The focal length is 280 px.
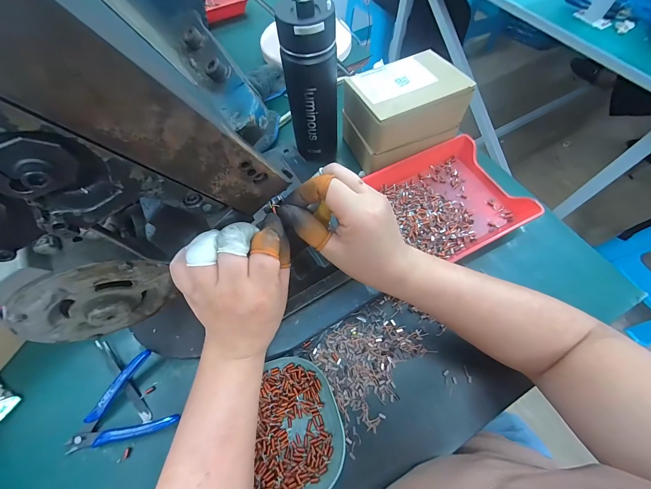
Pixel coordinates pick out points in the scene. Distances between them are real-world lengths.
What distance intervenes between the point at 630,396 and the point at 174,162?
34.4 centimetres

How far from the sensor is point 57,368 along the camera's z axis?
1.159 feet

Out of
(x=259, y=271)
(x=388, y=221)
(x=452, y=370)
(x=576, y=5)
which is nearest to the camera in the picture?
(x=259, y=271)

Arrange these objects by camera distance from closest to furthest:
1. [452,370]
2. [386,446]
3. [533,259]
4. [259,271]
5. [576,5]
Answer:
1. [259,271]
2. [386,446]
3. [452,370]
4. [533,259]
5. [576,5]

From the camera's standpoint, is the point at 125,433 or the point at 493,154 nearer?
the point at 125,433

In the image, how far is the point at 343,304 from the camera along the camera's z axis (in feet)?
1.17

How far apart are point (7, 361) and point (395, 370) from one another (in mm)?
489

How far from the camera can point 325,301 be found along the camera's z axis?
13.86 inches

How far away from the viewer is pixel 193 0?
0.23 metres

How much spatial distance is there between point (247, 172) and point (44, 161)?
0.10 metres

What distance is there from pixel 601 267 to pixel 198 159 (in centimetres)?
49.9

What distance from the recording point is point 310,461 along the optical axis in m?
0.30

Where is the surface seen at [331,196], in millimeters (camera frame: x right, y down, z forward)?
(5, -37, 220)

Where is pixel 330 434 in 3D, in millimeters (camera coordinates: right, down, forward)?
(6, 207, 309)

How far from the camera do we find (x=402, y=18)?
1140 mm

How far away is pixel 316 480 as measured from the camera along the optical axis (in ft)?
0.95

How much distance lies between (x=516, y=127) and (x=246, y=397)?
2.00 m

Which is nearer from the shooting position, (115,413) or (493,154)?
(115,413)

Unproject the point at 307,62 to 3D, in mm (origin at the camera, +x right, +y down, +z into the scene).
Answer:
(-22, -226, 353)

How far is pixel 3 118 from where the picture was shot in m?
0.10

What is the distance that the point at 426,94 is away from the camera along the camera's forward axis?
0.39 meters

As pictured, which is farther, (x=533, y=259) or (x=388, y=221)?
(x=533, y=259)

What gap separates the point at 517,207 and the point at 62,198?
19.54 inches
